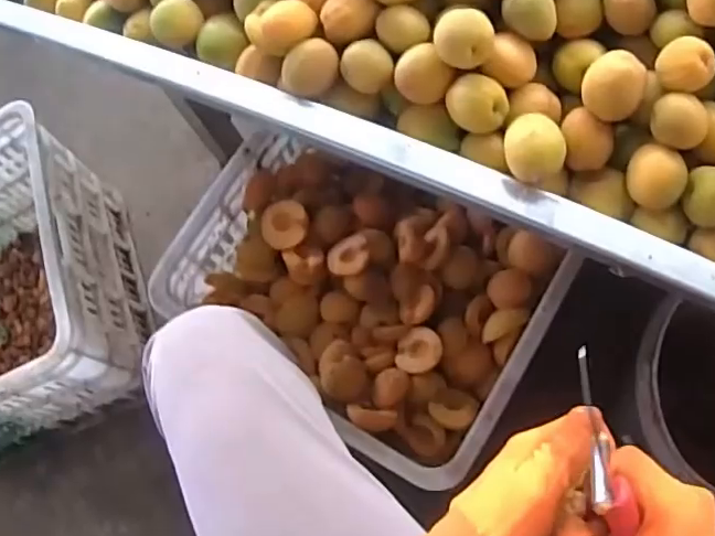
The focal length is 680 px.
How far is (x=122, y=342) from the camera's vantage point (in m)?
0.788

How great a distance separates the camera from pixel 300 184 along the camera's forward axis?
0.705 metres

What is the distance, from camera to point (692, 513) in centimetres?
28.6

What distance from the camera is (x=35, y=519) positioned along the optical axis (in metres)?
0.870

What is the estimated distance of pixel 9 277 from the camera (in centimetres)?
95.7

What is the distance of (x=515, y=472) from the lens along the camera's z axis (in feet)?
1.059

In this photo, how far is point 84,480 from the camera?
2.865ft

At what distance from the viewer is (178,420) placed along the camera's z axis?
19.06 inches

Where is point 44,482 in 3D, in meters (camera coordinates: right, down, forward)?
(-0.465, 0.307, 0.878)

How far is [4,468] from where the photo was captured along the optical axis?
88.0 centimetres
